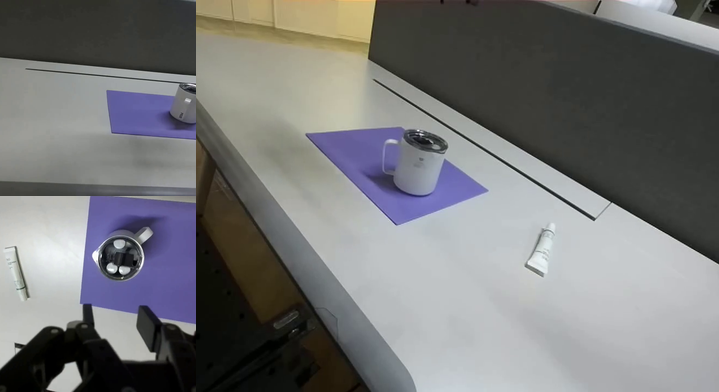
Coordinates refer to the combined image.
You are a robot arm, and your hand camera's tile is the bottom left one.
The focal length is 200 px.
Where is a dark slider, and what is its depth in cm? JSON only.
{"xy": [123, 259], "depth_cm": 36.8}
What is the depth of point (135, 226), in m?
0.429
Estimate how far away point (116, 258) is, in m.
0.369
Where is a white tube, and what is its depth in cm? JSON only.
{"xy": [15, 270], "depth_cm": 51.7}
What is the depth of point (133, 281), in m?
0.477
